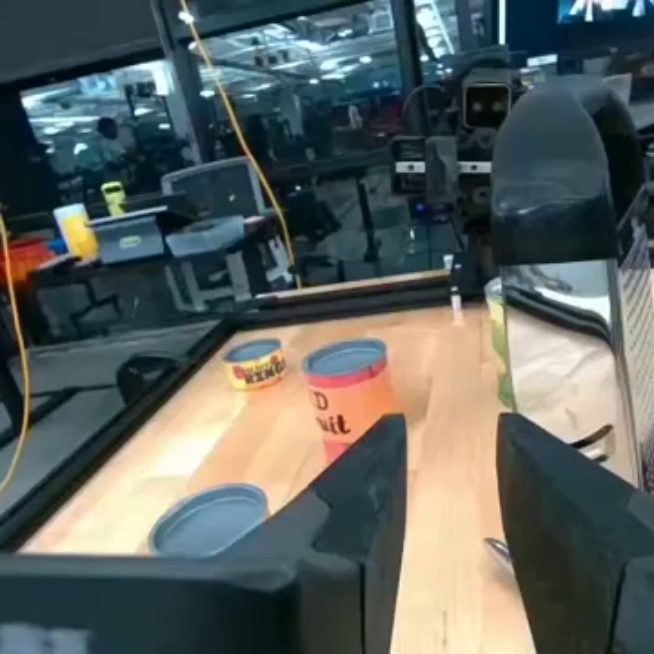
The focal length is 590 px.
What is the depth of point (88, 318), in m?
3.99
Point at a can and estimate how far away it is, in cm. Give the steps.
Location: (346, 366)
Edge pixels: (314, 407), (392, 388)
Size in pixels = sqrt((392 - 314)**2 + (407 - 388)**2) = 80 px
Real size ~ 5.8 cm
Depth = focal length * real size / size in pixels = 590 * 5.8 / 80 = 42.8 cm
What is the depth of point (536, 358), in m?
0.28
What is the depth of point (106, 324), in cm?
398.1
